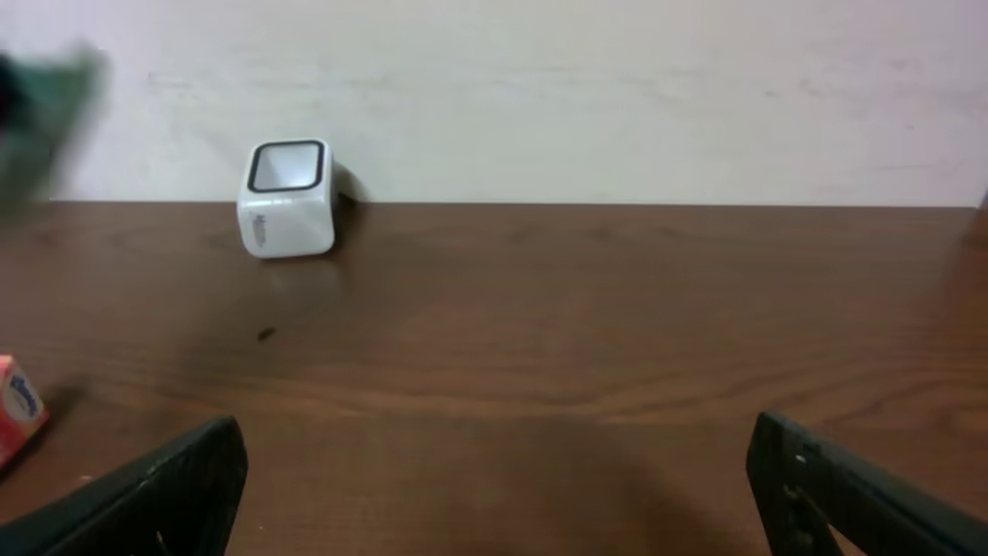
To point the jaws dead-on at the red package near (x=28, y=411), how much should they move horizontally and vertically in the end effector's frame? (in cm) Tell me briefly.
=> You'd move 28.3 centimetres left and 13.1 centimetres down.
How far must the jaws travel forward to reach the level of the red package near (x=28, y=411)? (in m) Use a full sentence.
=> Along the gripper's pointing direction, the red package near (x=28, y=411) lies ahead of the fingertips by 0.168 metres.
